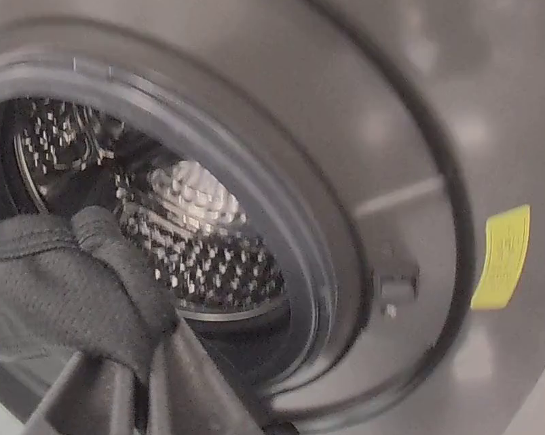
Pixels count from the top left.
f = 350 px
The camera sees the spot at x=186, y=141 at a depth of 6.0 inches.
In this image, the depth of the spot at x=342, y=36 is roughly 4.5 inches.
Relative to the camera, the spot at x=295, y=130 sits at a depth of 5.8 inches.
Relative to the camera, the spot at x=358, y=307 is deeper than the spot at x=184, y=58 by 2.8 inches.
